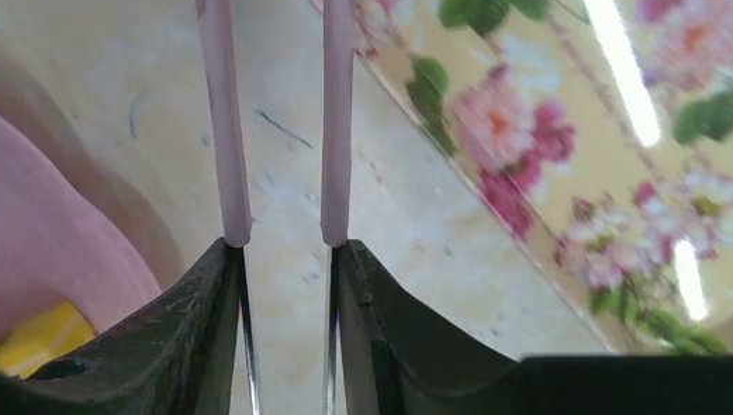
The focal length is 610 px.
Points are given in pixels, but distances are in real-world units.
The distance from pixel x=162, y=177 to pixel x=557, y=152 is 14.5cm.
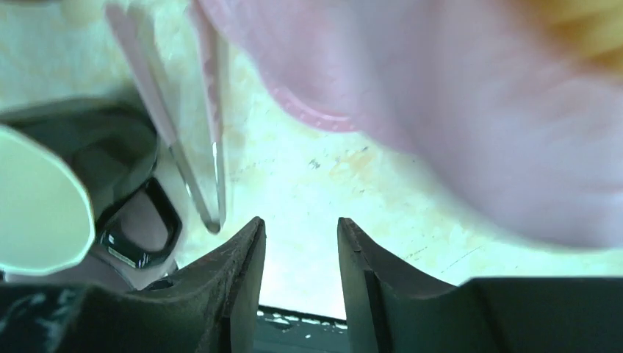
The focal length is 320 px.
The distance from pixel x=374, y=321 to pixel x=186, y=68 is 22.1cm.
